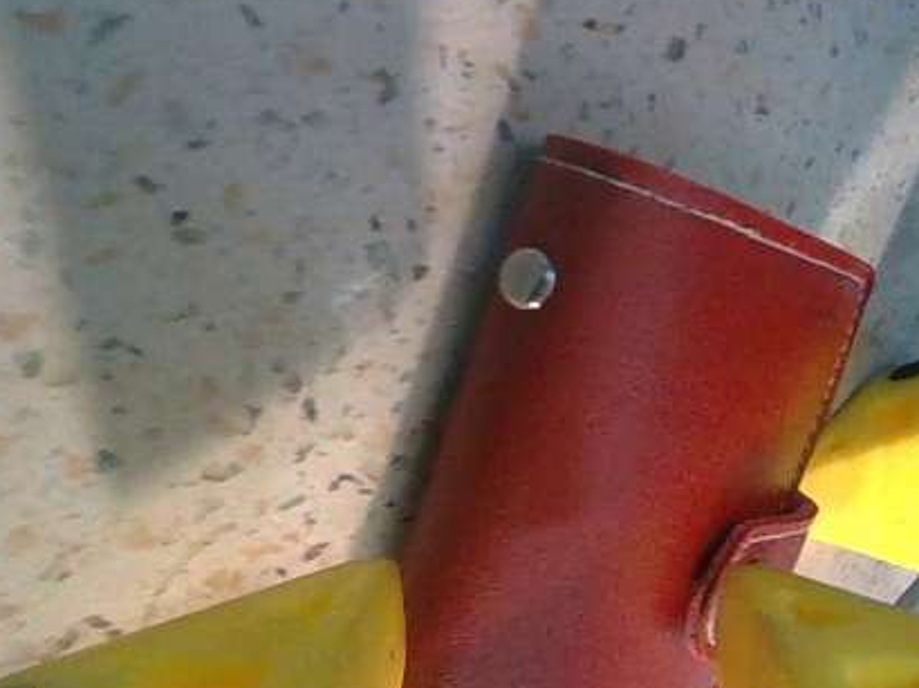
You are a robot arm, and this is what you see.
Prompt: Checking: how far is the small metal stud @ (525, 279) from my camera right now? Answer in cm.
Response: About 9.8 centimeters

Prompt: aim check on the small metal stud @ (525, 279), tolerance 1.8 centimeters
Response: No

Prompt: How far does the hand have to reach forward to get level with the red cover @ (639, 415)? Answer in cm.
Response: About 1.7 centimeters

Prompt: To center the red cover @ (639, 415) on the gripper's axis, what sideways and vertical motion is required? Answer in cm.
Response: Right: 0.9 centimeters, up: 1.3 centimeters

